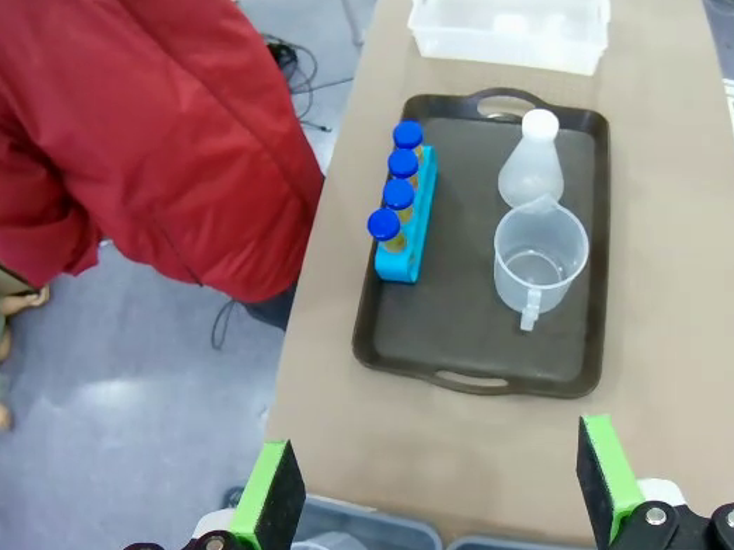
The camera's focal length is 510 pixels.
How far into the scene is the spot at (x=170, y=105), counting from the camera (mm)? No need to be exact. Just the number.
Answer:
509
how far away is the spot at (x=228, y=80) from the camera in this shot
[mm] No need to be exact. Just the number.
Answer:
590
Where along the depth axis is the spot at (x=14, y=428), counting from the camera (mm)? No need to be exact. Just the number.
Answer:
1806
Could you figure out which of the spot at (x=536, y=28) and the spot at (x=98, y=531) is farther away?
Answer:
spot at (x=98, y=531)
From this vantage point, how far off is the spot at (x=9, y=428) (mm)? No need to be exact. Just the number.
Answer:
1813
